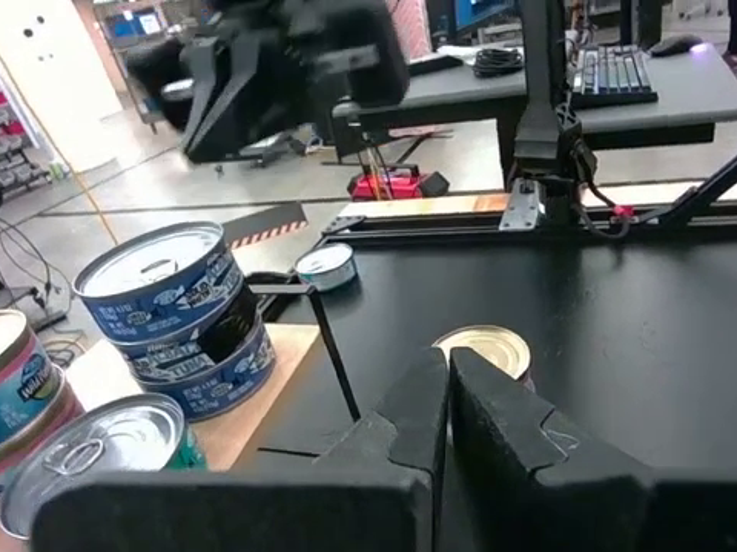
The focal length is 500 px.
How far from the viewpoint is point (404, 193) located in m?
2.145

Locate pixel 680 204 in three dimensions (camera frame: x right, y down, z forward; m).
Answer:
(0.386, -0.089, 0.586)

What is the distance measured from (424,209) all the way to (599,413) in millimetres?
502

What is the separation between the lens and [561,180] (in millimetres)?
626

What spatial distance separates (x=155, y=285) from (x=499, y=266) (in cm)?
48.0

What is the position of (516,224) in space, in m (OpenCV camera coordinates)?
(0.212, -0.073, 0.696)

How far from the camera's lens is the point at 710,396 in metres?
0.395

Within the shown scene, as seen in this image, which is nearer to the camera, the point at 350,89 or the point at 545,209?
the point at 350,89

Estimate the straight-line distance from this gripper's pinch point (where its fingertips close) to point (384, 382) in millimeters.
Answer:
413

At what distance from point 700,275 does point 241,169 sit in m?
4.458

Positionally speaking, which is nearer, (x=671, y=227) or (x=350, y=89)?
(x=350, y=89)

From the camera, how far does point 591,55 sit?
1.146 meters

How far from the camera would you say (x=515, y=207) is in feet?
2.419

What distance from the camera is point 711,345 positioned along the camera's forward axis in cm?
44.0

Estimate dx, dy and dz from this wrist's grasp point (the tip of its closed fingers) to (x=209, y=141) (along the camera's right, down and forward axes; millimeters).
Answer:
(-103, -92, 165)

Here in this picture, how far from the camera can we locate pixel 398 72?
282 millimetres

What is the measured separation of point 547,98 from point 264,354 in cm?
46.6

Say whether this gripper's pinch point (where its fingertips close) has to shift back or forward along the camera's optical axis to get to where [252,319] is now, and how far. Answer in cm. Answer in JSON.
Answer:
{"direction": "forward", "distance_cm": 20.2}

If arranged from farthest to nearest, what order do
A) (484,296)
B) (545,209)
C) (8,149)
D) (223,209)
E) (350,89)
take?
(8,149) → (223,209) → (545,209) → (484,296) → (350,89)

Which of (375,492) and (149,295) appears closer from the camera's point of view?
(375,492)

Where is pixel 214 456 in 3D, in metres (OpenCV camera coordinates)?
(-0.084, 0.098, 0.275)

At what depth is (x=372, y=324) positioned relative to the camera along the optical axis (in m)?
0.607

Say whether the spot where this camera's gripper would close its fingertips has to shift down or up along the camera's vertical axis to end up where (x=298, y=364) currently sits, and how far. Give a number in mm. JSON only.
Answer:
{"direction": "down", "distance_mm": 38}

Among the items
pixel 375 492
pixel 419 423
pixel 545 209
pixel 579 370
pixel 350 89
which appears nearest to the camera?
pixel 375 492

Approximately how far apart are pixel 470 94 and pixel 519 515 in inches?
37.95

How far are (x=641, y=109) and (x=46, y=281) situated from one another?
11.603 feet

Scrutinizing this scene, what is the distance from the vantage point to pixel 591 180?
631 millimetres
